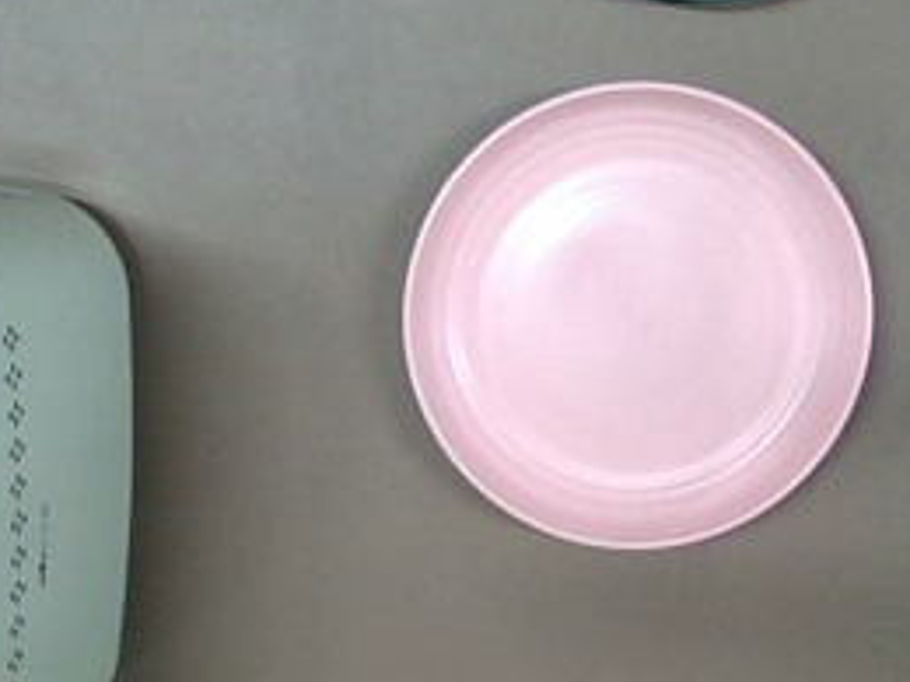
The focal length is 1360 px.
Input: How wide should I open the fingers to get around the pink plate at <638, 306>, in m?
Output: 0.202 m
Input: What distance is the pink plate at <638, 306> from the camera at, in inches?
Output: 23.5 in
